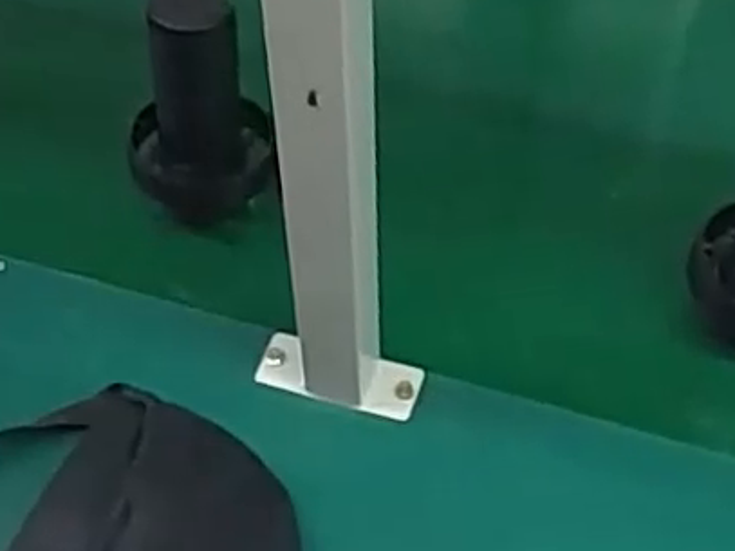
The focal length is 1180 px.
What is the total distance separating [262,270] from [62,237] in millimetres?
148

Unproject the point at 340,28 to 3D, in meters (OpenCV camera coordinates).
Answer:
(-0.012, -0.103, 0.499)

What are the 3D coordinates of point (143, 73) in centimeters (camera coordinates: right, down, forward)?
(-17.9, -16.0, 94.5)

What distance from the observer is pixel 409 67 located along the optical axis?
991 millimetres

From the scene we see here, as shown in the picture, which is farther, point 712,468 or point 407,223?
point 407,223

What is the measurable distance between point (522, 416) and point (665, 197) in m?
0.250

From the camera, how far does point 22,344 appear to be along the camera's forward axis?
0.750m

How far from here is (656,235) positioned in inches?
34.38

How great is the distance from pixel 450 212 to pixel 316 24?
0.406 metres

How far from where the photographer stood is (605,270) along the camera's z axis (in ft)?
2.911

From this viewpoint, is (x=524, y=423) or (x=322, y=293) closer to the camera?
(x=322, y=293)

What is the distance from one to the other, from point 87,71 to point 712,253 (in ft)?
1.711

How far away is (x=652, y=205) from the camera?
87.1 cm

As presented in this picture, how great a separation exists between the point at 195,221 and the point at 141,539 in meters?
0.308

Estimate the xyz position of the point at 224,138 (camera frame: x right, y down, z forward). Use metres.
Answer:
(-0.092, -0.088, 0.763)

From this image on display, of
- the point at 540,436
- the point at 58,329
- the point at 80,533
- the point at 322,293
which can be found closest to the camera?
the point at 80,533

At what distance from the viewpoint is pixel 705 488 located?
0.656 meters

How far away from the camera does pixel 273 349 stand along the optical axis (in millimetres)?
740

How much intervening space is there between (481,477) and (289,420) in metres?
0.123

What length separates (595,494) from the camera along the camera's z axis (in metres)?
0.658

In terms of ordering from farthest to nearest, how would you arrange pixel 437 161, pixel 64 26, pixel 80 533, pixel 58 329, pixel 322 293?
1. pixel 64 26
2. pixel 437 161
3. pixel 58 329
4. pixel 322 293
5. pixel 80 533

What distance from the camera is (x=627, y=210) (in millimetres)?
876

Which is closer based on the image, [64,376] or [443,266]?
[64,376]
